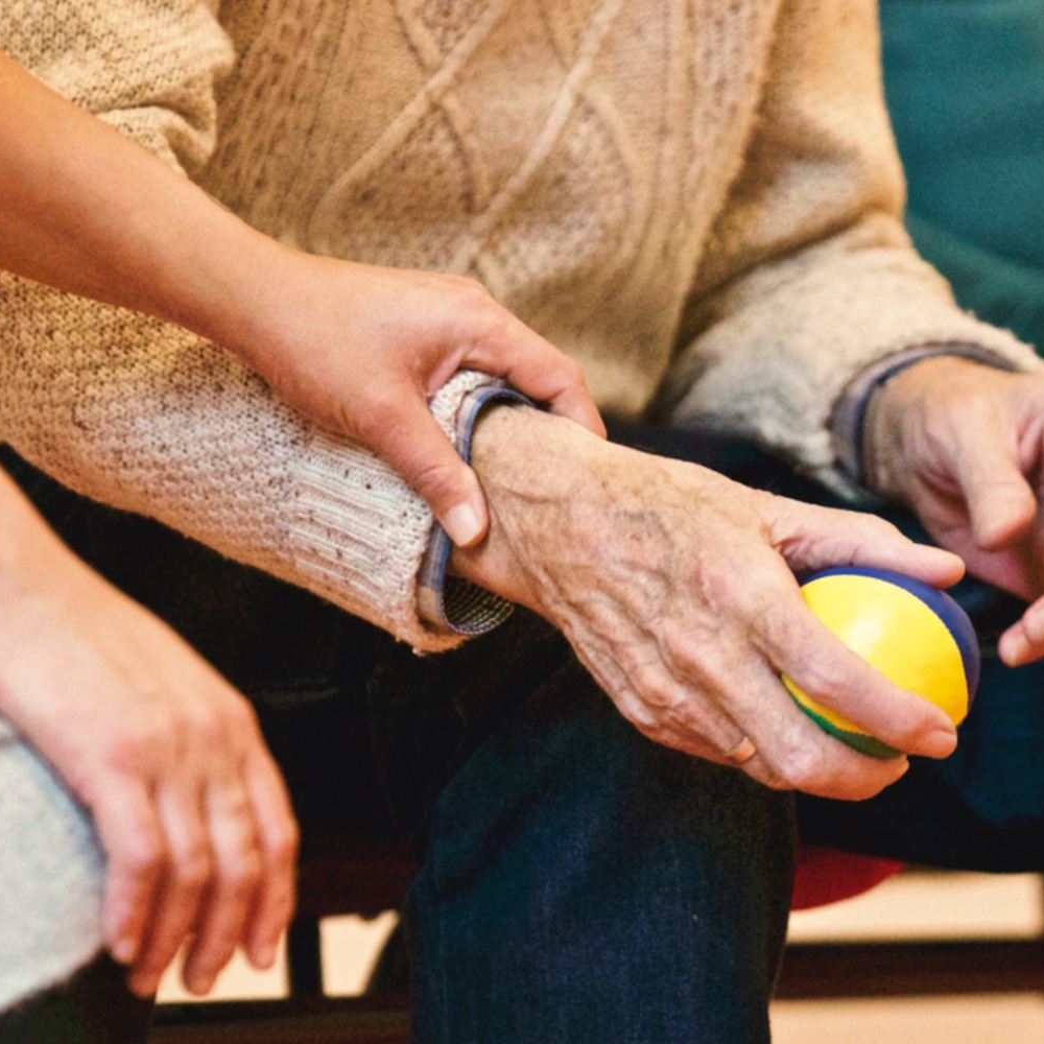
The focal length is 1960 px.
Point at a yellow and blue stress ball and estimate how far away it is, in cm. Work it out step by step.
Location: (893, 643)
Edges: (811, 574), (970, 704)
Size in the image = √((970 - 811)² + (704 - 574)²) = 205 px
True size ≈ 6.8 cm
Distance = focal length · true size / size in the image = 1960 · 6.8 / 205 = 65.0 cm
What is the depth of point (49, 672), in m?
0.553
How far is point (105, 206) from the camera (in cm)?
67.0
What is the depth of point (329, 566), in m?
0.713
